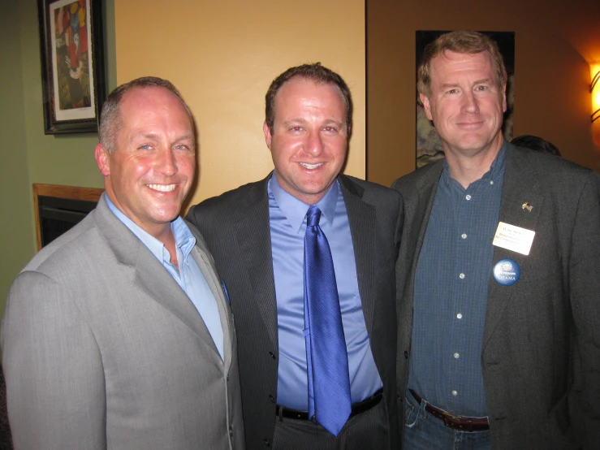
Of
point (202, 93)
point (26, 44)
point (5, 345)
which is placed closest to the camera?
point (5, 345)

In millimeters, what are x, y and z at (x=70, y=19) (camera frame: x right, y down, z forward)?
(-1581, -1416, 2771)

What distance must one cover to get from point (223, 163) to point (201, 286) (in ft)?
3.62

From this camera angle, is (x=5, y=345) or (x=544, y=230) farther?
(x=544, y=230)

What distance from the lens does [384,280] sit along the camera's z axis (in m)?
1.81

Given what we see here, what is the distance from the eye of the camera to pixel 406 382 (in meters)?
1.82

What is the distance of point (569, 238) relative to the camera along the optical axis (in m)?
1.58

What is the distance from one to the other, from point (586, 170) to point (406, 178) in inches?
31.4

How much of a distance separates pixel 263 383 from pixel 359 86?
168 centimetres

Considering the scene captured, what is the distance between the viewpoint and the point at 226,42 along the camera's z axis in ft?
7.59

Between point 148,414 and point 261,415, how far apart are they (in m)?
0.59

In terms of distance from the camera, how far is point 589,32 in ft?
16.9

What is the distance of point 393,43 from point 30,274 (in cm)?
477

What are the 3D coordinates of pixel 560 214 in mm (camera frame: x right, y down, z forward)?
(1037, -40, 1604)

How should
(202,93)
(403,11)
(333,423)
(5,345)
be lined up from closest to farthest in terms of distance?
(5,345) < (333,423) < (202,93) < (403,11)

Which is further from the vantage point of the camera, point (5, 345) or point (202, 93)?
point (202, 93)

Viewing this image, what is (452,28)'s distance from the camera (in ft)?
15.9

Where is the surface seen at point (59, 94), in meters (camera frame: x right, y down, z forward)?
(-1.77, -0.96, 2.96)

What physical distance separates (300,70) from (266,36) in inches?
26.9

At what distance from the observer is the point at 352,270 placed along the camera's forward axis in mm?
1774

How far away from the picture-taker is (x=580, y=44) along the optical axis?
5160 millimetres

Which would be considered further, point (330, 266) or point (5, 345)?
point (330, 266)

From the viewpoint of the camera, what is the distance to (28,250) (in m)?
3.49
